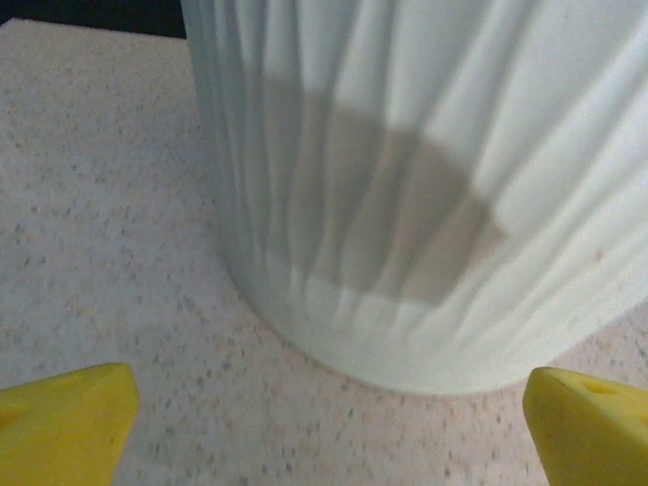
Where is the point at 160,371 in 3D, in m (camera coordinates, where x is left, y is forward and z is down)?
(0.070, 0.168, 0.055)

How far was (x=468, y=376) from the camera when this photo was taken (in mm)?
153

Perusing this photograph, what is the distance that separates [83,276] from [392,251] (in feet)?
0.538

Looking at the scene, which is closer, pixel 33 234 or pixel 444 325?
pixel 444 325

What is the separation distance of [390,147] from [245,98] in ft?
0.146

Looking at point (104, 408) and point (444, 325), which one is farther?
point (444, 325)

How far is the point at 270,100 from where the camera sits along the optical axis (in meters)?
0.098

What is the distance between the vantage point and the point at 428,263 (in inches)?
4.16

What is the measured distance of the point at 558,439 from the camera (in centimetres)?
8.1

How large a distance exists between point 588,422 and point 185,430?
0.138 m

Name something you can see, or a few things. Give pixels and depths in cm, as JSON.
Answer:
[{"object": "bin wall", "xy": [425, 203], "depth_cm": 9.1}]

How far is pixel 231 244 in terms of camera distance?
17.9cm

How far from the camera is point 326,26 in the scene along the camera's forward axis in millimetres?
76

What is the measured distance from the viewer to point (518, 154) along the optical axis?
0.249 ft

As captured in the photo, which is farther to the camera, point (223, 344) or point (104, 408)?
point (223, 344)

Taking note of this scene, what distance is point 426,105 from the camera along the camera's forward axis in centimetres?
7.6

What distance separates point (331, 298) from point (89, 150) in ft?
0.713

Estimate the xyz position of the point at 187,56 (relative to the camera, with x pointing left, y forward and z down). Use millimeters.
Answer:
(131, 377, -180)
